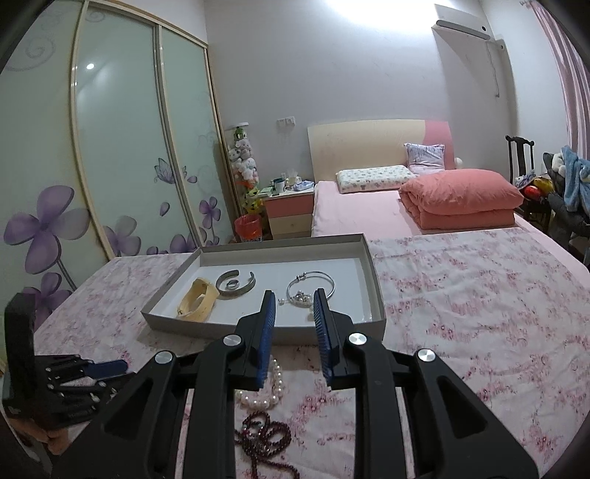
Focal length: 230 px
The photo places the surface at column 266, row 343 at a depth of 8.1cm.
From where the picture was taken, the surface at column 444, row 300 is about 24.1cm away.
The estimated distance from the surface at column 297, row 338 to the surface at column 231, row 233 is 212.8cm.
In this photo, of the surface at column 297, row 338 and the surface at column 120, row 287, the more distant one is the surface at column 120, row 287.
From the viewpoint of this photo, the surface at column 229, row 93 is 191.0cm away.
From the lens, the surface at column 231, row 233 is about 224.4cm away.
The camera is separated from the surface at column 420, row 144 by 177.9cm.
